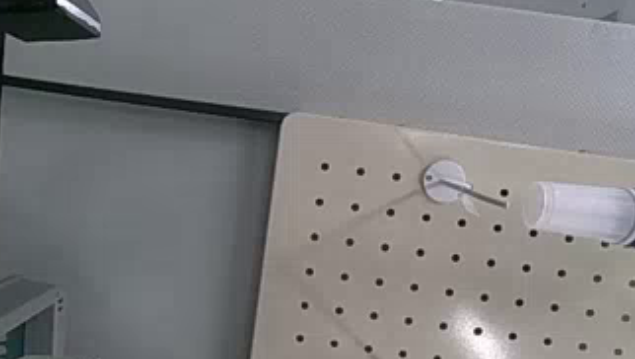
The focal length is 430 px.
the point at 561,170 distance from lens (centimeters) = 34.0
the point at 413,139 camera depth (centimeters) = 34.2
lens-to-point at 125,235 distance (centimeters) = 38.0
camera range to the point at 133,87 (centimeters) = 37.6
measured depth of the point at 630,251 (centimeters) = 34.3
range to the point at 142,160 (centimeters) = 37.7
